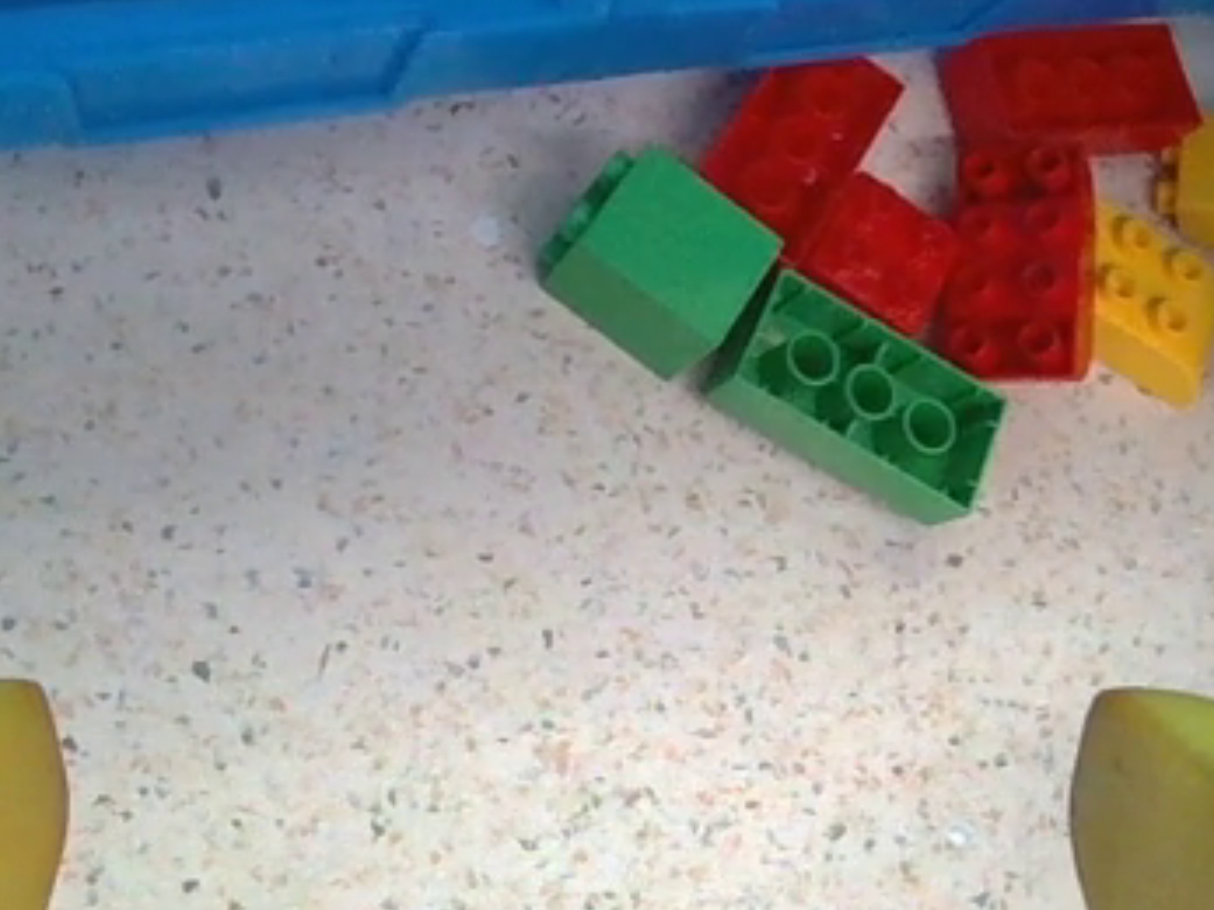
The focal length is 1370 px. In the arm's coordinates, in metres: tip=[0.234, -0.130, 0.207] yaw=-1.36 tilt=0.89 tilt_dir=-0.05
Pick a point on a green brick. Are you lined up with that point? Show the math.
Green brick: pixel (659, 260)
Spot straight below the gripper: (264, 785)
Offset right in the image ≈ 0.073 m
Offset up in the image ≈ 0.108 m
Image right, in the arm's axes = (cos(yaw), sin(yaw)) = (cos(-1.36), sin(-1.36)) = (0.209, -0.978)
Image up, in the arm's axes = (-sin(yaw), cos(yaw)) = (0.978, 0.209)
Move = offset right · image right + offset up · image up = 0.073 · (0.209, -0.978) + 0.108 · (0.978, 0.209) = (0.121, -0.049) m
Goal = tip + move = (0.234, -0.130) + (0.121, -0.049) = (0.355, -0.179) m
Length of the move = √(0.121² + (-0.049)²) = 0.131 m
Lined up (within 0.02 m)? 0.131 ≥ 0.02, so no
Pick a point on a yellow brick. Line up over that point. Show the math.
Yellow brick: pixel (1156, 295)
Spot straight below the gripper: (264, 785)
Offset right in the image ≈ 0.214 m
Offset up in the image ≈ 0.119 m
Image right, in the arm's axes = (cos(yaw), sin(yaw)) = (cos(-1.36), sin(-1.36)) = (0.209, -0.978)
Image up, in the arm's axes = (-sin(yaw), cos(yaw)) = (0.978, 0.209)
Move = offset right · image right + offset up · image up = 0.214 · (0.209, -0.978) + 0.119 · (0.978, 0.209) = (0.161, -0.184) m
Goal = tip + move = (0.234, -0.130) + (0.161, -0.184) = (0.395, -0.314) m
Length of the move = √(0.161² + (-0.184)²) = 0.244 m
Lined up before moving (within 0.02 m)? 0.244 ≥ 0.02, so no
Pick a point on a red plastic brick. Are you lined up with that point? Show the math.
Red plastic brick: pixel (1100, 89)
Spot straight below the gripper: (264, 785)
Offset right in the image ≈ 0.205 m
Offset up in the image ≈ 0.177 m
Image right, in the arm's axes = (cos(yaw), sin(yaw)) = (cos(-1.36), sin(-1.36)) = (0.209, -0.978)
Image up, in the arm's axes = (-sin(yaw), cos(yaw)) = (0.978, 0.209)
Move = offset right · image right + offset up · image up = 0.205 · (0.209, -0.978) + 0.177 · (0.978, 0.209) = (0.216, -0.163) m
Goal = tip + move = (0.234, -0.130) + (0.216, -0.163) = (0.450, -0.293) m
Length of the move = √(0.216² + (-0.163)²) = 0.271 m
Lined up (within 0.02 m)? 0.271 ≥ 0.02, so no
